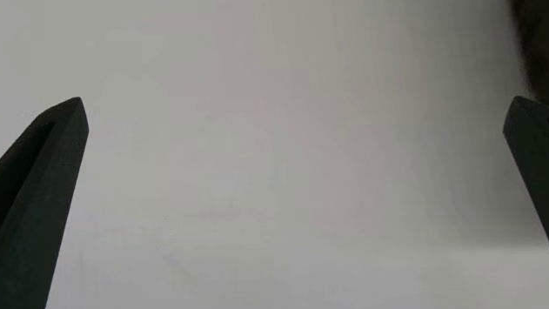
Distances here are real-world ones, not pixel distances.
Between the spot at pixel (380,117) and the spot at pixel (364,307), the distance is 10.0 cm.
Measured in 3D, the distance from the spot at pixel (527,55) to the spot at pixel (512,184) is 7.3 cm.
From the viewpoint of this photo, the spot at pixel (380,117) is 30.7 cm away.
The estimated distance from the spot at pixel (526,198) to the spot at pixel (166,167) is 19.4 cm.
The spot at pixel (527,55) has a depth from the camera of 31.3 cm.
